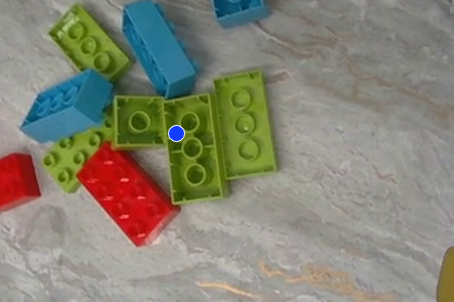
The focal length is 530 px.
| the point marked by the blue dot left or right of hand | Left |
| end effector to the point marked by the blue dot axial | 22 cm |
